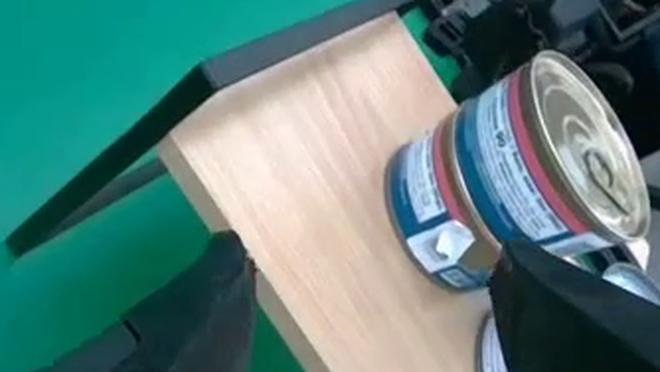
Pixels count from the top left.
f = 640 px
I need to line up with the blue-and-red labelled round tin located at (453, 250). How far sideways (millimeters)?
My estimate is 50mm to the right.
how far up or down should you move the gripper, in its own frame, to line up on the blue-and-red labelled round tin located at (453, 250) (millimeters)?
You'd move 75mm down.
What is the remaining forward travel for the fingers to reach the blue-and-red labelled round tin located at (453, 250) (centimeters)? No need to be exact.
15cm forward.
